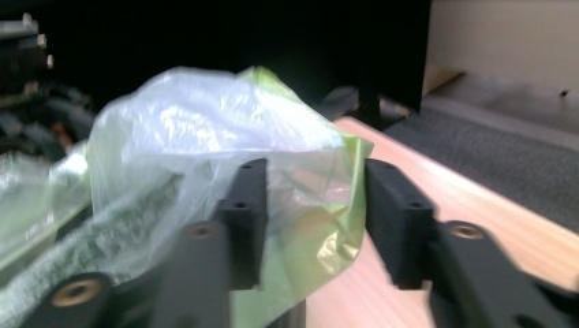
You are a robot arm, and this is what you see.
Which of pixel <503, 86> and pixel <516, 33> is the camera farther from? pixel <503, 86>
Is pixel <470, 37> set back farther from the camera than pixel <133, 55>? yes
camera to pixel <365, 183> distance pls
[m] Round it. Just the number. 0.1
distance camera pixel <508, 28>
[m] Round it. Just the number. 1.3
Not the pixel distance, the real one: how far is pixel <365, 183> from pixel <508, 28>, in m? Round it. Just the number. 1.6
